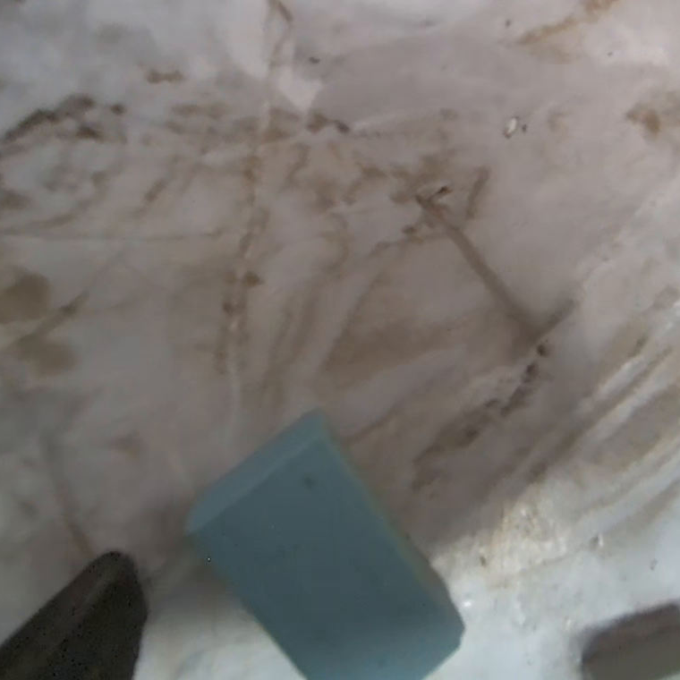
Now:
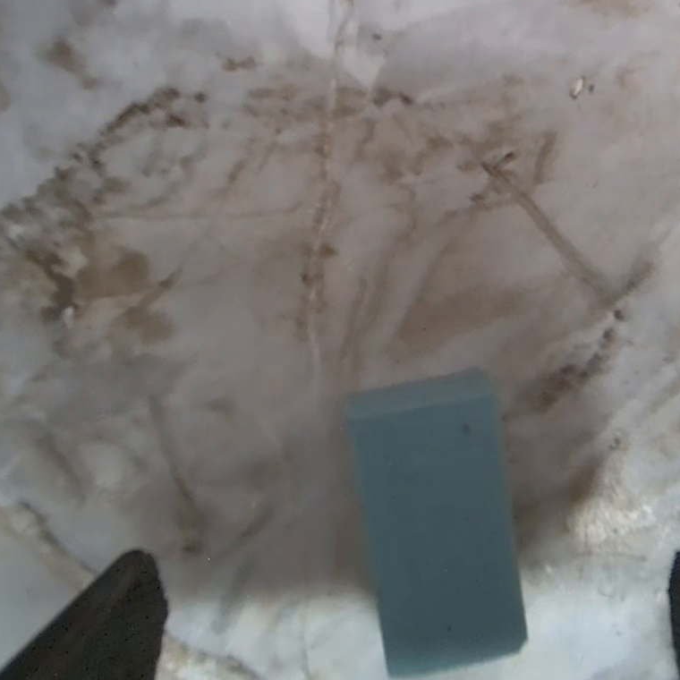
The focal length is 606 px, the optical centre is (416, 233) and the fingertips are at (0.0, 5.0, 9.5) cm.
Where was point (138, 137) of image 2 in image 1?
[42, 147]
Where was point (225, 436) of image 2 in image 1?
[130, 476]
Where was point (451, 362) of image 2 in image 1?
[376, 397]
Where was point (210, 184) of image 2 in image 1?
[125, 203]
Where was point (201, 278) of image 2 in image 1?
[110, 304]
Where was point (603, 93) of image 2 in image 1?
[535, 134]
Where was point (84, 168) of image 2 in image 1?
out of view
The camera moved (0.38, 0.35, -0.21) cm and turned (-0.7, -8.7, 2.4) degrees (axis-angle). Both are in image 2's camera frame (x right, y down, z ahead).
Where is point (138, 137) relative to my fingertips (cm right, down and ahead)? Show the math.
In image 1: (42, 147)
Lens distortion: small
Corrected for the turn = (42, 147) rotated by (0.7, 8.7, -2.4) degrees = (155, 159)
Disparity in y = 159 - 137 = 22 px
Pixels from centre = 159 - 233 = -74 px
Depth = (focal length * move down - pixels from centre * move ahead) / disparity = (606 * 0.35 - (-74) * (-0.21)) / 22 = (212.1 - 15.54) / 22 = 196.56 / 22 = 8.9 cm
Right of the camera = (x - centre x) * depth / focal length = (138 - 416) * 8.9 / 606 = -4.1 cm
Down from the camera = (y - centre y) * depth / focal length = (137 - 233) * 8.9 / 606 = -1.4 cm
Offset = (right, down, depth) - fingertips = (-4.1, -1.4, 8.9) - (0.0, 5.0, 9.5) = (-4.1, -6.4, -0.6) cm
Between the fingers? no
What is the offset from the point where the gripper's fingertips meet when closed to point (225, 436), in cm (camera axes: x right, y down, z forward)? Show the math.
In image 1: (130, 476)
Lens distortion: small
Corrected for the turn = (130, 476) rotated by (0.7, 8.7, -2.4) degrees = (246, 463)
Disparity in y = 463 - 436 = 27 px
Pixels from centre = 463 - 233 = 230 px
Depth = (focal length * move down - pixels from centre * move ahead) / disparity = (606 * 0.35 - 230 * (-0.21)) / 27 = (212.1 - (-48.3)) / 27 = 260.4 / 27 = 9.6 cm
Right of the camera ≈ -3.0 cm
Down from the camera ≈ 3.0 cm
Offset = (right, down, depth) - fingertips = (-3.0, 3.0, 9.6) - (0.0, 5.0, 9.5) = (-3.0, -2.0, 0.1) cm
Between the fingers? maybe
